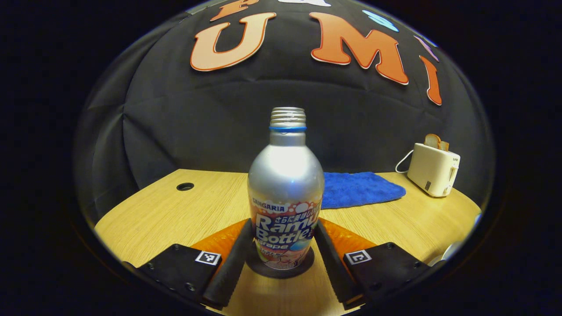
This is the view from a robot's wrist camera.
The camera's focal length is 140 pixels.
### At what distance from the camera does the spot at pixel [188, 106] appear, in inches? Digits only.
12.8

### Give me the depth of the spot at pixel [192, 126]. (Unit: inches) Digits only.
13.9

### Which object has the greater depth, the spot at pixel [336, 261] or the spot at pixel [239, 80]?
spot at pixel [239, 80]

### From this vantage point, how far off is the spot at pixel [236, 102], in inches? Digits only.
12.7

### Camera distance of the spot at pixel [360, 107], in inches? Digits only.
12.2

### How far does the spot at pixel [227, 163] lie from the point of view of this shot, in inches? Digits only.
16.3

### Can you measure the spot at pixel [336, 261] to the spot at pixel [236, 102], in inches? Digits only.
15.3

